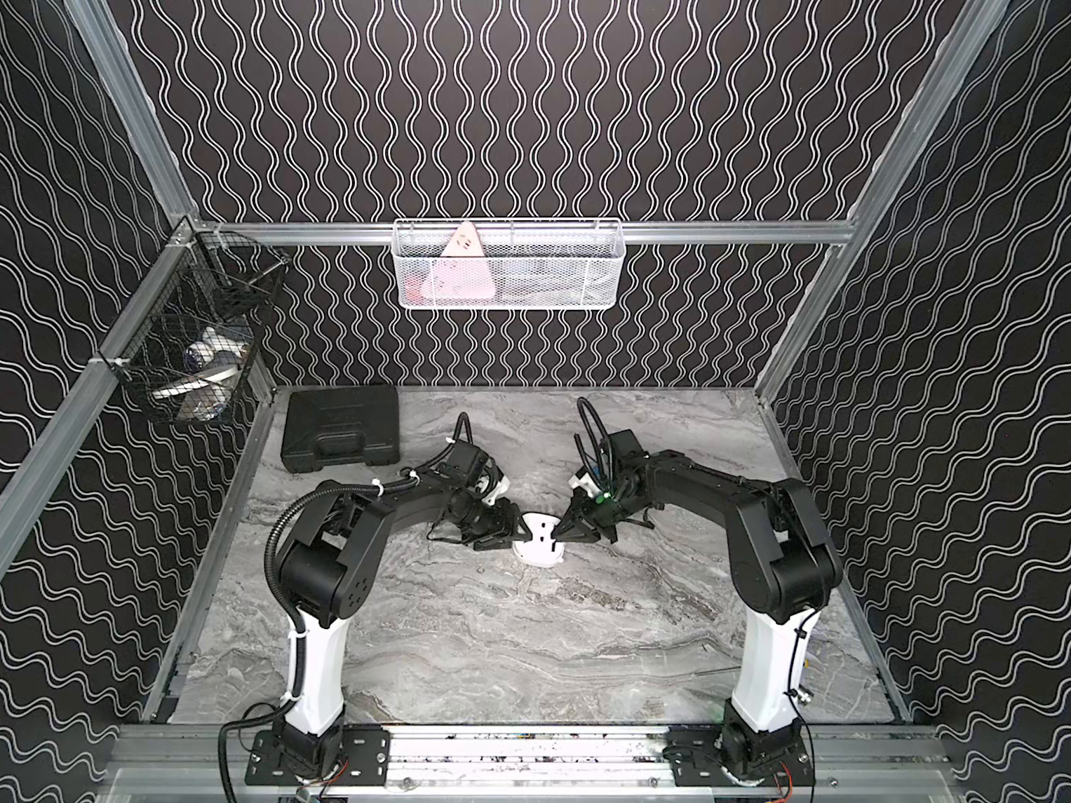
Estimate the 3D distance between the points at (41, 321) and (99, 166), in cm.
26.5
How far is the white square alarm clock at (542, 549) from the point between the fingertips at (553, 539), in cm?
2.8
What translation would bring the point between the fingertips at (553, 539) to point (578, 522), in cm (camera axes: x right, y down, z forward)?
3.1, -4.5, -8.7
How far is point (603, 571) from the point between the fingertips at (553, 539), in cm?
10.7
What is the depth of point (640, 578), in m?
0.943
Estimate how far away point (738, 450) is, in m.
1.128
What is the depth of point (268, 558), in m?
0.511
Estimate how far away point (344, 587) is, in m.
0.533
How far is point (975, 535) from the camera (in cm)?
70.8
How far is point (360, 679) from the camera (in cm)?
83.4
